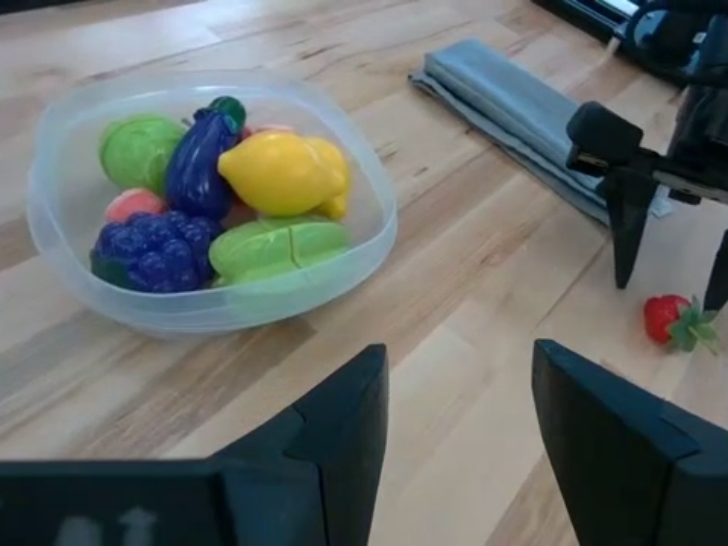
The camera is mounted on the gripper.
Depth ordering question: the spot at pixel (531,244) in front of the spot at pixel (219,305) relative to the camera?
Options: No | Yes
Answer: No
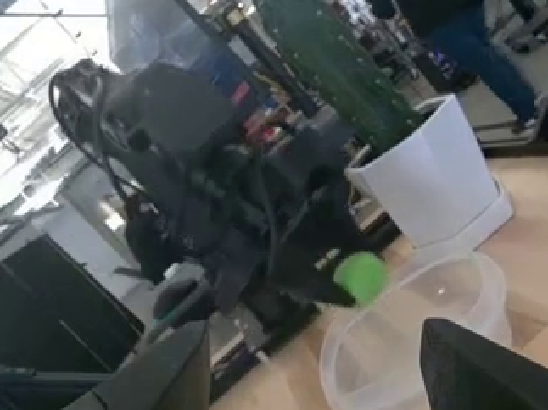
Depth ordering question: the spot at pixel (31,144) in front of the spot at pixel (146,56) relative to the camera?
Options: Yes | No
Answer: No
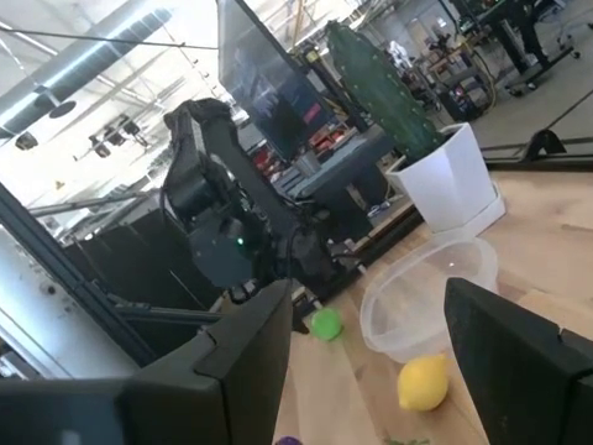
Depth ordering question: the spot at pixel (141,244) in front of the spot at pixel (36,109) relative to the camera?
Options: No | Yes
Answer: No
